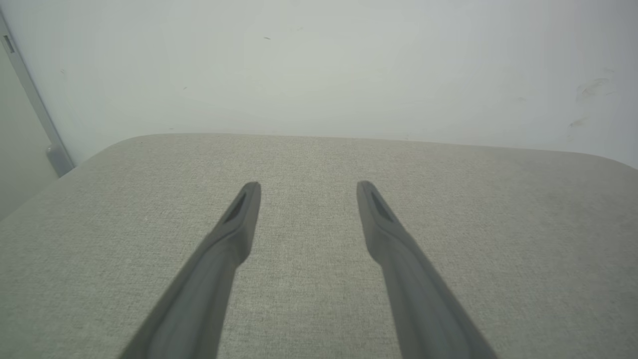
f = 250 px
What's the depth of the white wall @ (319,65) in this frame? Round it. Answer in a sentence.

In this image, the depth of the white wall @ (319,65) is roughly 59 cm.

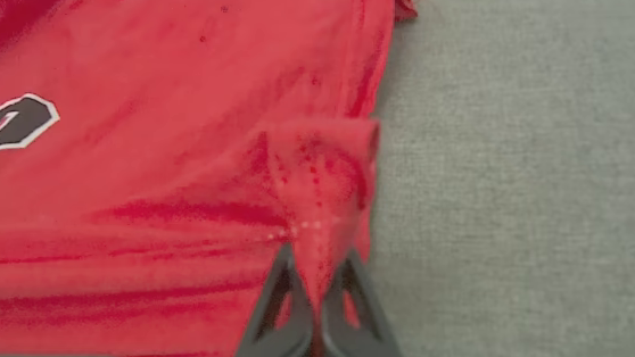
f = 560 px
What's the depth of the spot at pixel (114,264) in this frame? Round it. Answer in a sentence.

In this image, the depth of the spot at pixel (114,264) is roughly 15 cm.

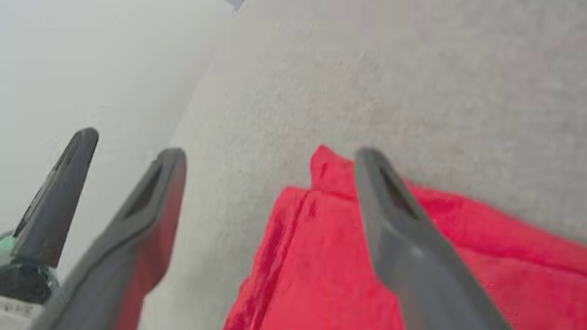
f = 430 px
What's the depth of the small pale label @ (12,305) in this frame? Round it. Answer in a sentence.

In this image, the depth of the small pale label @ (12,305) is roughly 23 cm.

